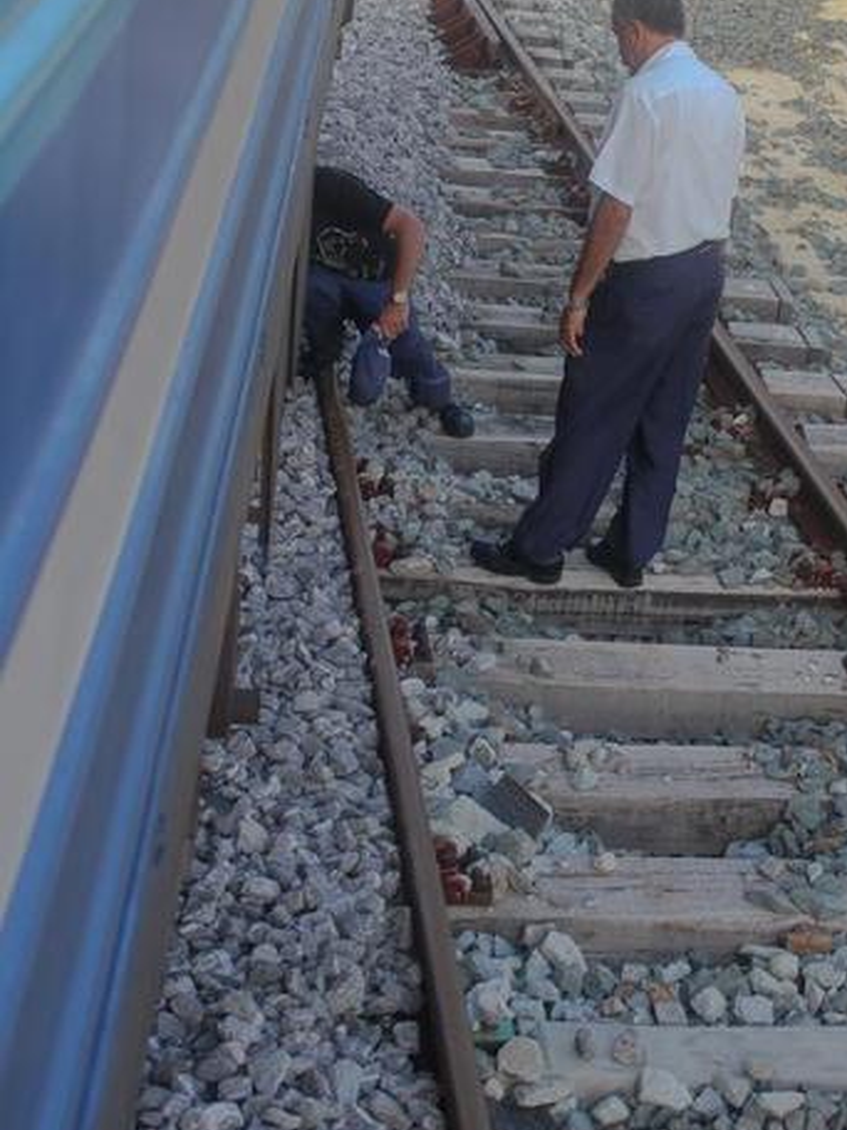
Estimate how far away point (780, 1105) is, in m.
3.383
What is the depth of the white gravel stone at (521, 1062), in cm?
334.0
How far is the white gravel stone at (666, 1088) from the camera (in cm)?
335.5
